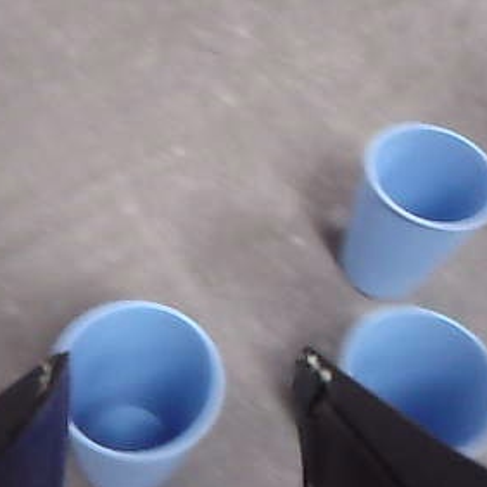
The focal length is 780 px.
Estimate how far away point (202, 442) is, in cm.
48.0
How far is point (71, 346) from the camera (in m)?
0.39
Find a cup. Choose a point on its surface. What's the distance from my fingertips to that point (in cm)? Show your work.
Where the fingertips would meet: pixel (183, 377), depth ≈ 13.3 cm
Cup: pixel (430, 190), depth ≈ 52.5 cm
Forward = object depth - fingertip depth = 52.5 - 13.3 = 39.2 cm
Right of the fingertips ≈ 16.5 cm
Down from the fingertips ≈ -4.6 cm
Distance = √(forward² + right² + down²) = √(39.2² + 16.5² + (-4.6)²) = 42.8 cm
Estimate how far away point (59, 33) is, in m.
0.69
